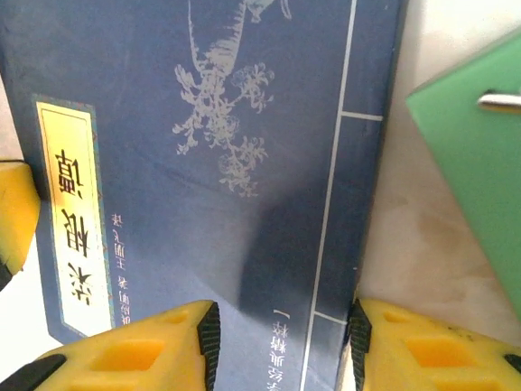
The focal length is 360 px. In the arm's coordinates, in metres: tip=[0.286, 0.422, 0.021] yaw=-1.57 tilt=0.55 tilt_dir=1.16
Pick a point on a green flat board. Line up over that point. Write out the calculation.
Green flat board: pixel (498, 180)
Spot straight below the gripper: (292, 308)
Error right in the image ≈ 0.043 m
Error up in the image ≈ 0.044 m
Image right, in the arm's axes = (cos(yaw), sin(yaw)) = (cos(-1.57), sin(-1.57)) = (0.001, -1.000)
Image up, in the arm's axes = (-sin(yaw), cos(yaw)) = (1.000, 0.001)
Move = error right * image right + error up * image up = 0.043 * (0.001, -1.000) + 0.044 * (1.000, 0.001) = (0.044, -0.043) m
Target = tip + move = (0.286, 0.422) + (0.044, -0.043) = (0.330, 0.379) m
Distance to move = sqrt(0.044^2 + (-0.043)^2) = 0.062 m
Already lined up (within 0.02 m)? 0.062 >= 0.02, so no
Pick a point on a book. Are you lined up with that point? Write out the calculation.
Book: pixel (218, 143)
Spot straight below the gripper: (292, 308)
Error right in the image ≈ -0.021 m
Error up in the image ≈ 0.044 m
Image right, in the arm's axes = (cos(yaw), sin(yaw)) = (cos(-1.57), sin(-1.57)) = (0.001, -1.000)
Image up, in the arm's axes = (-sin(yaw), cos(yaw)) = (1.000, 0.001)
Move = error right * image right + error up * image up = -0.021 * (0.001, -1.000) + 0.044 * (1.000, 0.001) = (0.044, 0.021) m
Target = tip + move = (0.286, 0.422) + (0.044, 0.021) = (0.330, 0.443) m
Distance to move = sqrt(0.044^2 + 0.021^2) = 0.049 m
Lined up (within 0.02 m)? 0.049 >= 0.02, so no
